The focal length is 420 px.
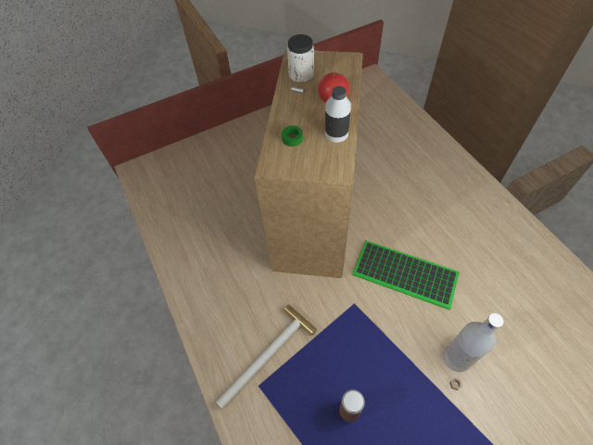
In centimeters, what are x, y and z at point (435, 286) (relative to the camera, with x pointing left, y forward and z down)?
(-41.6, 126.1, 19.1)

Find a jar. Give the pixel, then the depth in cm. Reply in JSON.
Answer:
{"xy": [300, 57], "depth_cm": 103.6}

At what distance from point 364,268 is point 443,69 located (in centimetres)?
129.4

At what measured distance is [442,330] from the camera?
3.951ft

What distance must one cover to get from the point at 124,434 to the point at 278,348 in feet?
4.096

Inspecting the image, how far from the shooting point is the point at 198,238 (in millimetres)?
1405

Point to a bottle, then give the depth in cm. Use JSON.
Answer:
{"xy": [472, 343], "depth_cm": 98.3}

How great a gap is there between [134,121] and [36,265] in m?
1.486

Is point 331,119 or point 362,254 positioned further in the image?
point 362,254

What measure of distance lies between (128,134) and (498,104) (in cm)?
155.3

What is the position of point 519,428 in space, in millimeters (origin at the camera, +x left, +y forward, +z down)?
(-563, 1060, 521)

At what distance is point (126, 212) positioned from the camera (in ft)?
8.674

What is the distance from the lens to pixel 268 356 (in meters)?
1.162

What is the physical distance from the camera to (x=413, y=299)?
125.8cm

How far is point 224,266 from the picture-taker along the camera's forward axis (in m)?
1.345

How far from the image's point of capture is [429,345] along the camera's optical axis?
118.3cm

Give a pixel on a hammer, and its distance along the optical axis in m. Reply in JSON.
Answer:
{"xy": [268, 353], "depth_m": 1.163}

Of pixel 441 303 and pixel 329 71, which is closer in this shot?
pixel 329 71

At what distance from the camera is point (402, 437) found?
41.67 inches

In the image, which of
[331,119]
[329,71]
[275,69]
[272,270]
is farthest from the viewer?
[275,69]
